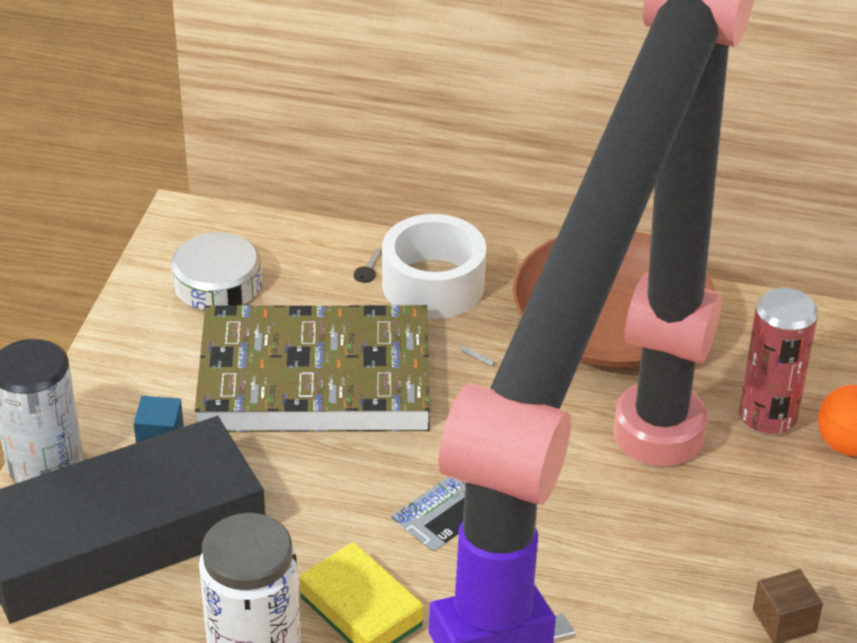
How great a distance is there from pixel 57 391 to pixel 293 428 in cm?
22.5

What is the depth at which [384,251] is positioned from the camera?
185.2 centimetres

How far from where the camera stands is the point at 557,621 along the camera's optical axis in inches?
52.72

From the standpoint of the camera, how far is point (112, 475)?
1623 millimetres

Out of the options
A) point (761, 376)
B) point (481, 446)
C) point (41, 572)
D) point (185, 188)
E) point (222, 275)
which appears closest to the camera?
point (481, 446)

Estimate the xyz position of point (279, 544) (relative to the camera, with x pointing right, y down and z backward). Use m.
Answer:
(-0.112, 0.167, -1.469)

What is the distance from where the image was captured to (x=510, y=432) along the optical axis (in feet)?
3.93

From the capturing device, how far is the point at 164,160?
3446 mm

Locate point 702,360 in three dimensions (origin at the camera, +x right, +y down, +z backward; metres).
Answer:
(0.229, 0.032, -1.635)

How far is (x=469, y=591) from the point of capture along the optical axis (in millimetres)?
1270

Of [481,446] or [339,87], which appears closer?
[481,446]

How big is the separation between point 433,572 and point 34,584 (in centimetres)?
32.4

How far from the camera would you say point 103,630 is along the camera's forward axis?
1.57m

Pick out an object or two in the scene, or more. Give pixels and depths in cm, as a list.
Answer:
- book (315, 368): 176.1 cm
- block (787, 606): 154.4 cm

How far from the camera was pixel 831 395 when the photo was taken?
1711 millimetres

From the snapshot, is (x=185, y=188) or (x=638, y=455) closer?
(x=638, y=455)

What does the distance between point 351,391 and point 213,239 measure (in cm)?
24.4

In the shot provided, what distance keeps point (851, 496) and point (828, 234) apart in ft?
1.23
